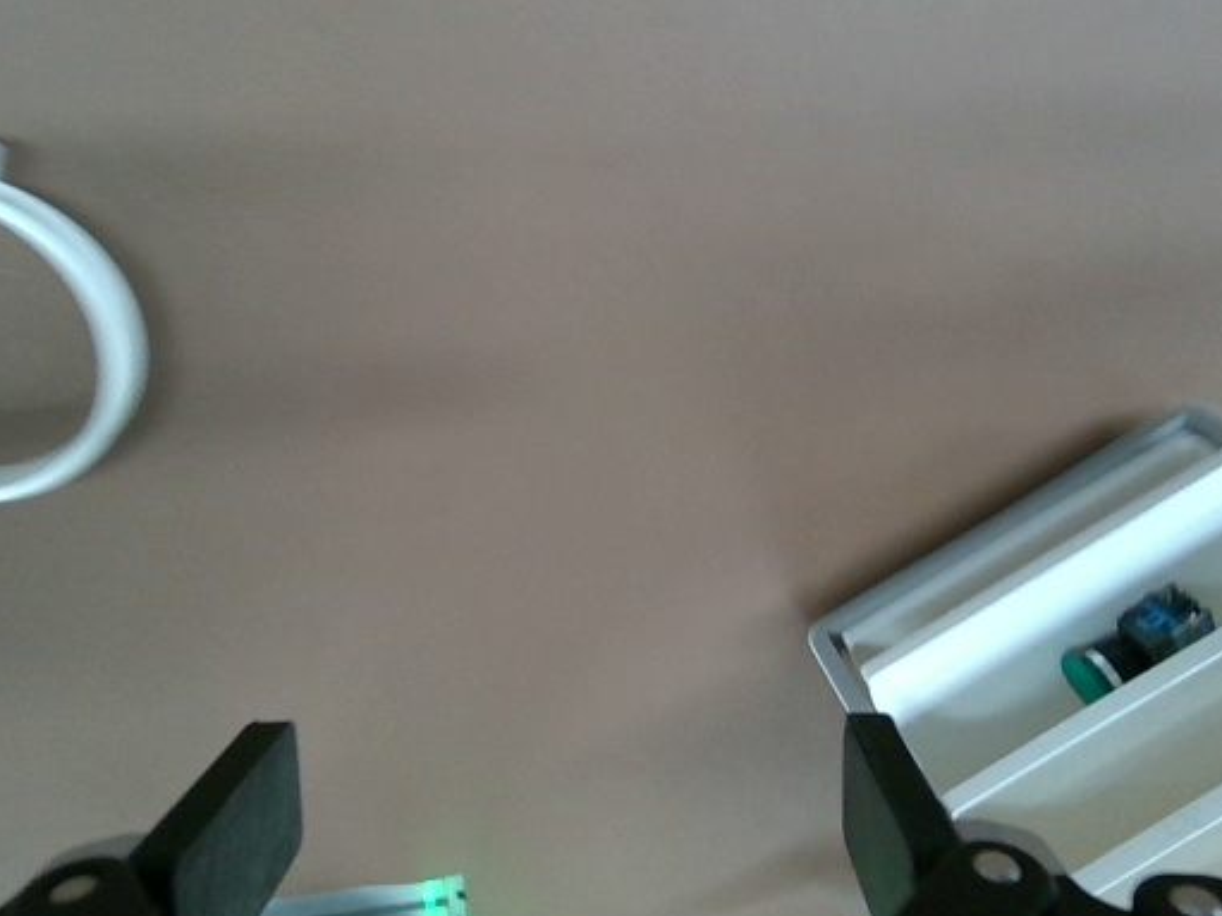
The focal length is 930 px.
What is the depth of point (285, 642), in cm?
53.0
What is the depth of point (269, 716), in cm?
54.7
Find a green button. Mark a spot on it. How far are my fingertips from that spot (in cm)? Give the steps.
Where the fingertips would meet: at (575, 738), depth ≈ 16.4 cm
Green button: at (1127, 649), depth ≈ 50.1 cm
Ahead = object depth - fingertip depth = 50.1 - 16.4 = 33.7 cm
Right of the fingertips ≈ 27.9 cm
Down from the fingertips ≈ 8.0 cm
Distance = sqrt(ahead^2 + right^2 + down^2) = sqrt(33.7^2 + 27.9^2 + 8.0^2) = 44.5 cm
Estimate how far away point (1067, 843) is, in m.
0.42
